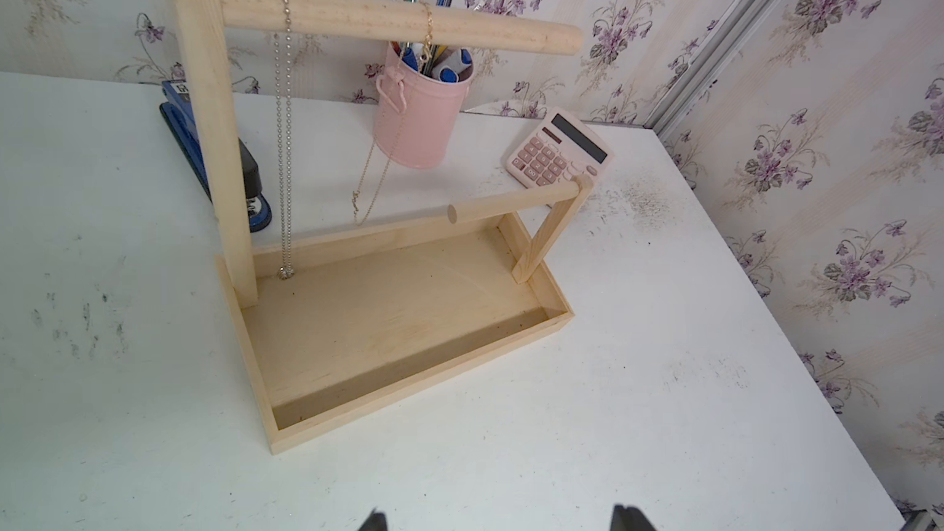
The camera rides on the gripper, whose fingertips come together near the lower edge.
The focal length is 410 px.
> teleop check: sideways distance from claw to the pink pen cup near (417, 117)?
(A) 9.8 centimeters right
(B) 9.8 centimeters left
(B) 9.8 centimeters left
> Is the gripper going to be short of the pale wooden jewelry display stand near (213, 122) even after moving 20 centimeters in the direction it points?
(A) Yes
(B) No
(B) No
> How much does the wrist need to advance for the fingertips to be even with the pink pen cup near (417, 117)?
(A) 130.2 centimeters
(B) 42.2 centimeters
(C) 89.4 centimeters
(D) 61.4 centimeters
(B) 42.2 centimeters
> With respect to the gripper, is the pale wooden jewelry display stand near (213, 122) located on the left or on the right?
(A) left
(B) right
(A) left
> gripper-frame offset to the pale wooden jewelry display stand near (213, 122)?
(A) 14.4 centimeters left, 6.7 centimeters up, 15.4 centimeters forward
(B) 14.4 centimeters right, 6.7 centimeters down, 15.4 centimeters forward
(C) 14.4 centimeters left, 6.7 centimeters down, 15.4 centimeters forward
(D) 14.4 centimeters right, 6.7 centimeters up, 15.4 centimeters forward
(A) 14.4 centimeters left, 6.7 centimeters up, 15.4 centimeters forward
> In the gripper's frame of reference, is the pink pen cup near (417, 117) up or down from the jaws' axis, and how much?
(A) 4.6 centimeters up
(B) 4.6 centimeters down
(A) 4.6 centimeters up
